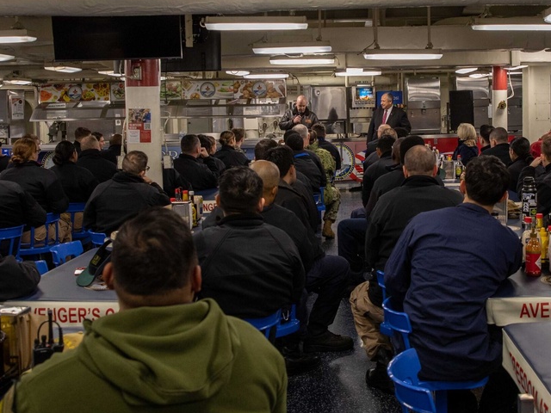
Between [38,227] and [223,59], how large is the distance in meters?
8.36

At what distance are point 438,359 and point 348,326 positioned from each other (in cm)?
278

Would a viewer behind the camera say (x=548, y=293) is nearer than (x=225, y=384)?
No

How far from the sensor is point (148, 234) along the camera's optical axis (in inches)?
65.9

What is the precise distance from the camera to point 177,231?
1.72m

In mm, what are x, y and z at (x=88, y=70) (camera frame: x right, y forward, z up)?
(-3852, 15403, 2817)

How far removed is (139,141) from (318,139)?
2.72 metres

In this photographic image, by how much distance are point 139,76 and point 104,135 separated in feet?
33.8

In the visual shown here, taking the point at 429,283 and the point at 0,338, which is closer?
the point at 0,338

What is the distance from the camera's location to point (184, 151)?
8962 mm

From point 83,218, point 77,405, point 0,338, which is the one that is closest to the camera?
point 77,405

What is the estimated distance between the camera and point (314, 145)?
32.8 ft

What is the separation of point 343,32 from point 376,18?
1.40 m

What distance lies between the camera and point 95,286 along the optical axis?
12.5 ft

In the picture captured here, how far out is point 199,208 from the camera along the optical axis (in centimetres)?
616

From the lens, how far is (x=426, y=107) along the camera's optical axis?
62.7ft

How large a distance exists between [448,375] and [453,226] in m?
0.65

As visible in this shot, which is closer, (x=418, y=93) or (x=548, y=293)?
(x=548, y=293)

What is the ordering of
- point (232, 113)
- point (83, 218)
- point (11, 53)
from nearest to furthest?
point (83, 218), point (11, 53), point (232, 113)

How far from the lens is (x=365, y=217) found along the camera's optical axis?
703cm

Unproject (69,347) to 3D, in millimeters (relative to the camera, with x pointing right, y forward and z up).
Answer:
(-704, 2569, -482)

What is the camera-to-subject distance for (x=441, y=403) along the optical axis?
10.4 ft

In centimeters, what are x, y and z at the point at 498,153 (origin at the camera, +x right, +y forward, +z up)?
(283, 914, 67)
